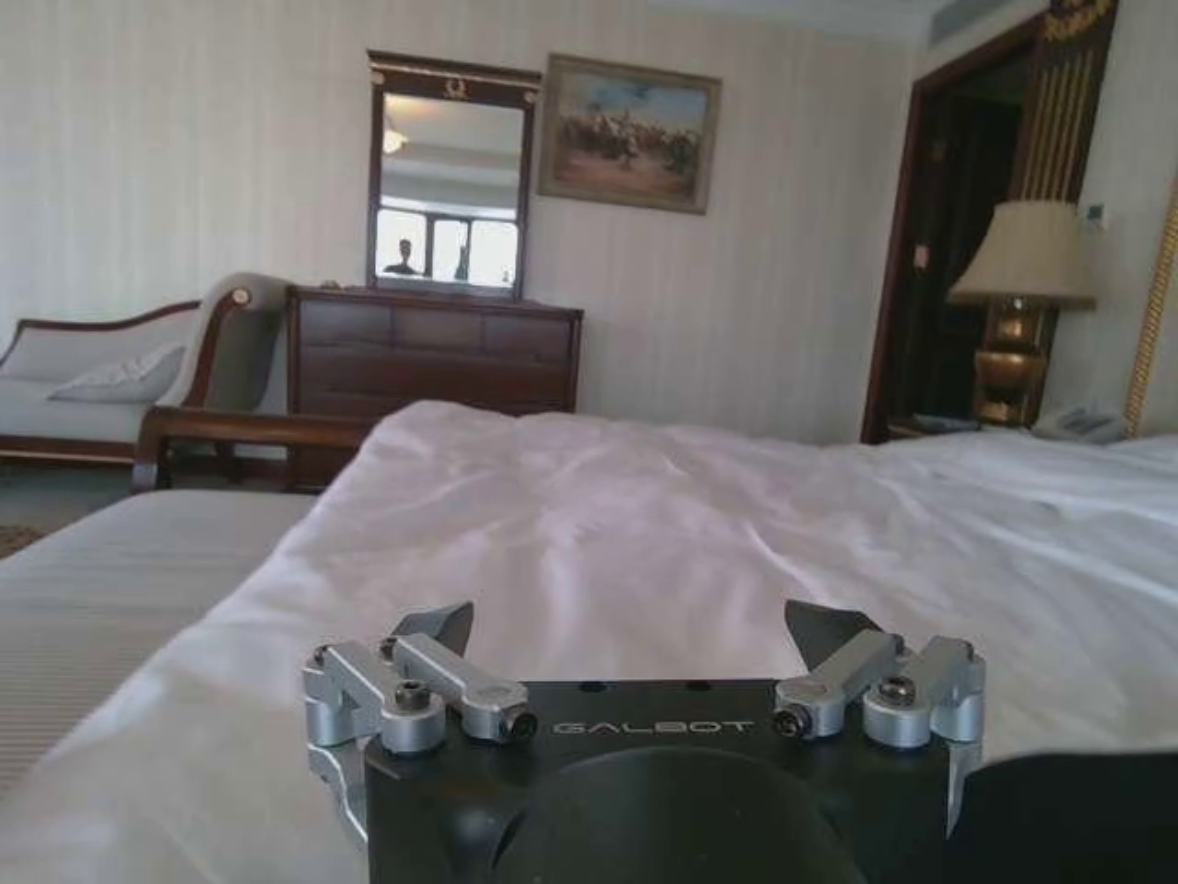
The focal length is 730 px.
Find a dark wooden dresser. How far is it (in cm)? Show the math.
Location: (374, 350)
Opposite edges: (290, 352), (579, 359)
Size in pixels = sqrt((579 - 290)**2 + (359 - 352)**2) = 289 px
Real size ~ 112.6 cm
Distance = focal length * real size / size in pixels = 730 * 112.6 / 289 = 284.4 cm
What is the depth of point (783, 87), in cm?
336.5
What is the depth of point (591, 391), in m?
3.488
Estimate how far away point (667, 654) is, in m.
0.479
